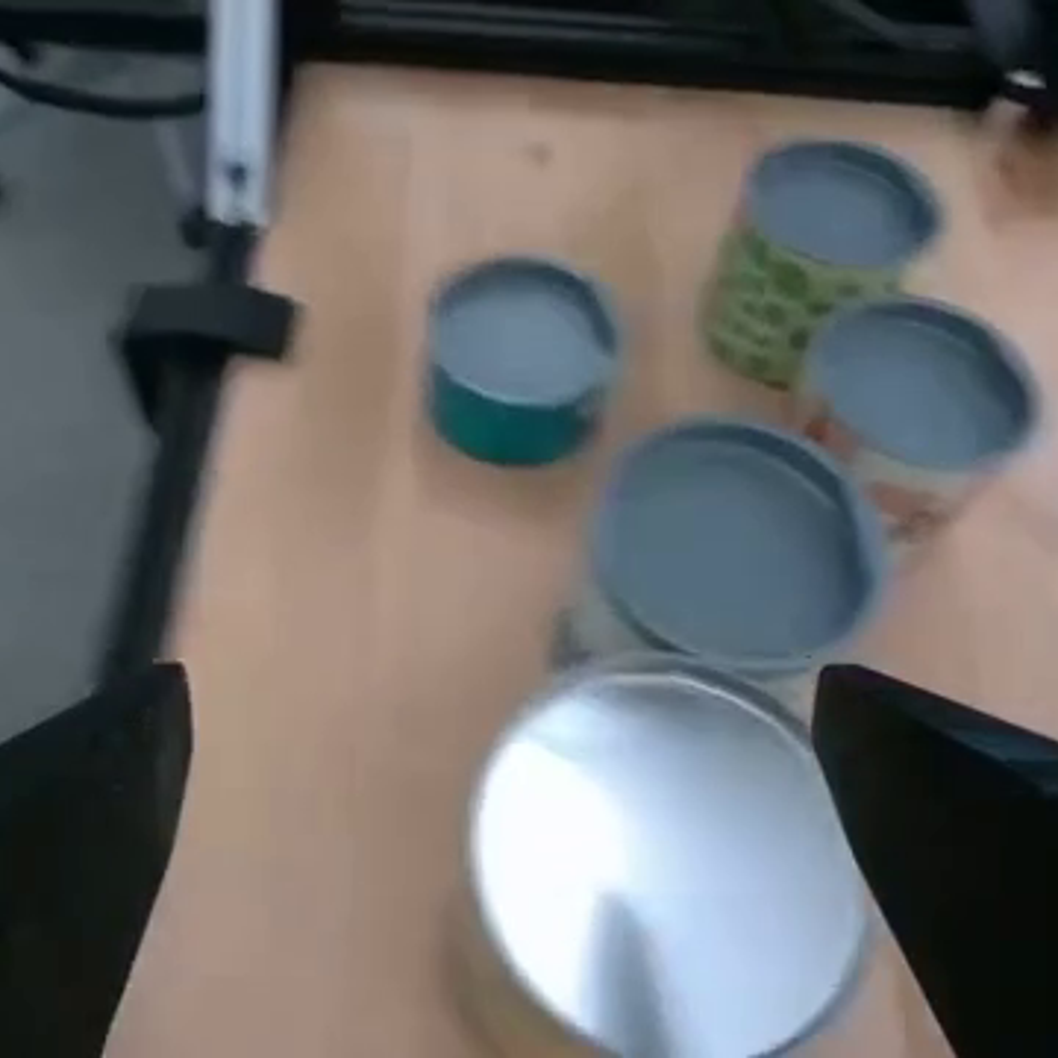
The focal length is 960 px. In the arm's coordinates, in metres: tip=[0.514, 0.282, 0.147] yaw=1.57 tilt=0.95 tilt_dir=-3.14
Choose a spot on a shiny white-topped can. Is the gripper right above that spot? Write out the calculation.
Shiny white-topped can: at (671, 853)
Going straight down, the gripper lands at: (493, 846)
Offset right in the image ≈ 0.029 m
Offset up in the image ≈ -0.001 m
Image right, in the arm's axes = (cos(yaw), sin(yaw)) = (cos(1.57), sin(1.57)) = (0.001, 1.000)
Image up, in the arm's axes = (-sin(yaw), cos(yaw)) = (-1.000, 0.001)
Move = offset right × image right + offset up × image up = 0.029 × (0.001, 1.000) + (-0.001) × (-1.000, 0.001) = (0.001, 0.029) m
Target = tip + move = (0.514, 0.282) + (0.001, 0.029) = (0.515, 0.311) m
Length of the move = √(0.001² + 0.029²) = 0.029 m
Lined up (within 0.02 m)? 0.029 ≥ 0.02, so no
